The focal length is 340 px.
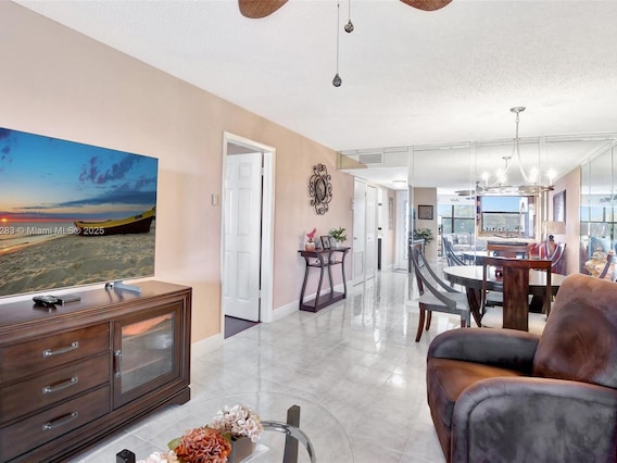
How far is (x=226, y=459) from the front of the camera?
3.37ft

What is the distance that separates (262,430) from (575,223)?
6.87 m

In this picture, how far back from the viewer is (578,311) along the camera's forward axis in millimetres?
1614

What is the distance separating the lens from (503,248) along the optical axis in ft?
14.0

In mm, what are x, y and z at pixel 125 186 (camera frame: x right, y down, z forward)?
(-1262, -311, 2390)

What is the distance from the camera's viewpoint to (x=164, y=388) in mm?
2239

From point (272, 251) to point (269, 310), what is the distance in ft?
2.37

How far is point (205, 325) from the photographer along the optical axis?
3287 millimetres

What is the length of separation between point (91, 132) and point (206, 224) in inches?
47.7

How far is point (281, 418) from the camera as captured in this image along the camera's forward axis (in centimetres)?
196

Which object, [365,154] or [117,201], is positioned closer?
[117,201]

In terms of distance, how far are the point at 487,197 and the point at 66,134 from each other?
5292mm

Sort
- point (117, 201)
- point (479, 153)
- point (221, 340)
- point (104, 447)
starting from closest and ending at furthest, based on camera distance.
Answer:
point (104, 447), point (117, 201), point (221, 340), point (479, 153)

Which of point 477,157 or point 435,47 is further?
point 477,157

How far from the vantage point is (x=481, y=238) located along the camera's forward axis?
541 cm

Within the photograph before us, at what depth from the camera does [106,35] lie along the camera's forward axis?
2.31 meters

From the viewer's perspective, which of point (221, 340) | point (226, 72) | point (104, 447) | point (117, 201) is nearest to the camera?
point (104, 447)

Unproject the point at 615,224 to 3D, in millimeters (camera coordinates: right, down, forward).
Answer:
(4048, -93, 4478)

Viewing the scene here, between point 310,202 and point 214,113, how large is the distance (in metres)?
2.06

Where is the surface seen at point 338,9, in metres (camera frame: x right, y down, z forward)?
(0.17, -1.27, 1.96)

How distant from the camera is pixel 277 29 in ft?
7.19

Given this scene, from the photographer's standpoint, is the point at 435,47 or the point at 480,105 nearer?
the point at 435,47

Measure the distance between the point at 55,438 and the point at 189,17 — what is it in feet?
7.83
